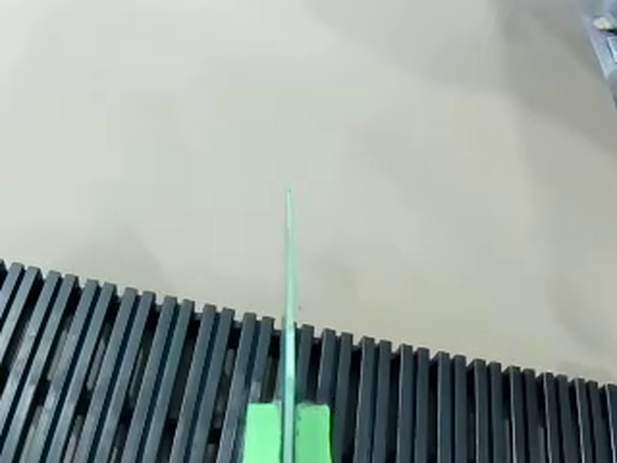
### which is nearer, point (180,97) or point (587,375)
Point (587,375)

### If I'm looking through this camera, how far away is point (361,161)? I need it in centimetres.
~36.2 cm

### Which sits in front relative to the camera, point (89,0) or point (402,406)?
Point (402,406)

